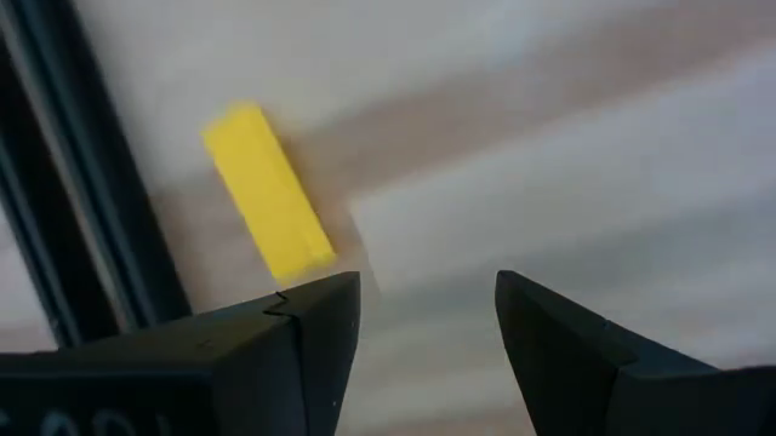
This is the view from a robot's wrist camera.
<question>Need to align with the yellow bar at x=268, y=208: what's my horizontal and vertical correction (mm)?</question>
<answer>left by 65, then up by 1</answer>
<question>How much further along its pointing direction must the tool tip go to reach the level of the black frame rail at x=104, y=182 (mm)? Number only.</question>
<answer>89</answer>
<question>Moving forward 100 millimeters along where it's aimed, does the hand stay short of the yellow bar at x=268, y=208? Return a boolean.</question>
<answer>false</answer>
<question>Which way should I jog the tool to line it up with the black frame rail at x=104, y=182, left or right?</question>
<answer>left</answer>
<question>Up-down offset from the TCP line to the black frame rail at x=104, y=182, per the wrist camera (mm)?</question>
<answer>up by 9</answer>
